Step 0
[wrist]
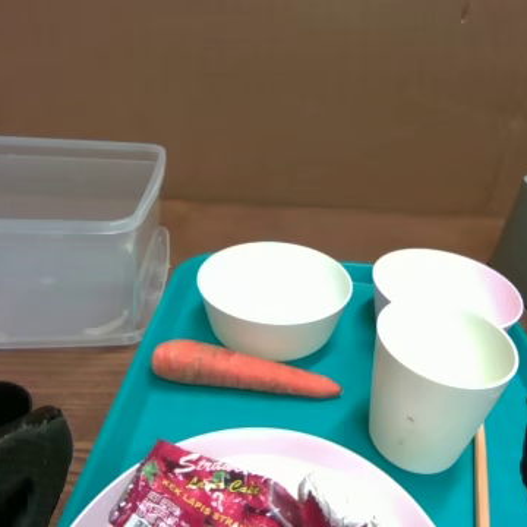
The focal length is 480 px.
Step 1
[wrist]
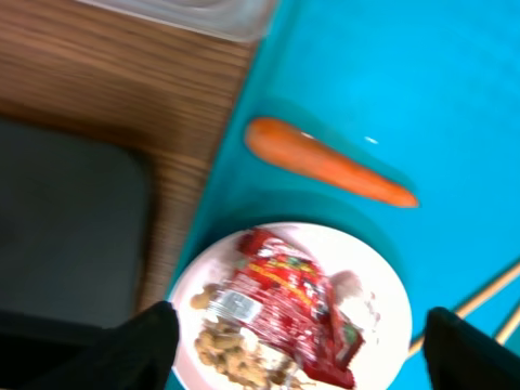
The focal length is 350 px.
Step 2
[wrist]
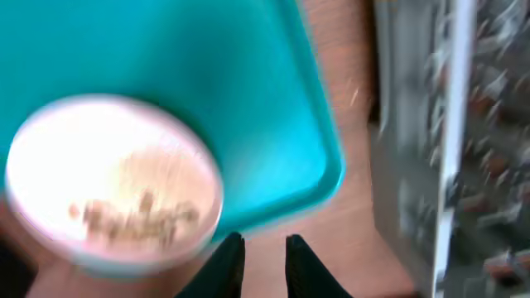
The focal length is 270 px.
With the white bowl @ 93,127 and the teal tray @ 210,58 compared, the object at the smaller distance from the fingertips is the teal tray.
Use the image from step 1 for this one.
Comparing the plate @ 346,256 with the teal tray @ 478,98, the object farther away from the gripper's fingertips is the teal tray.
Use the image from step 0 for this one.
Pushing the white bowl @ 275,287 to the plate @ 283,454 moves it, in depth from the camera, closer
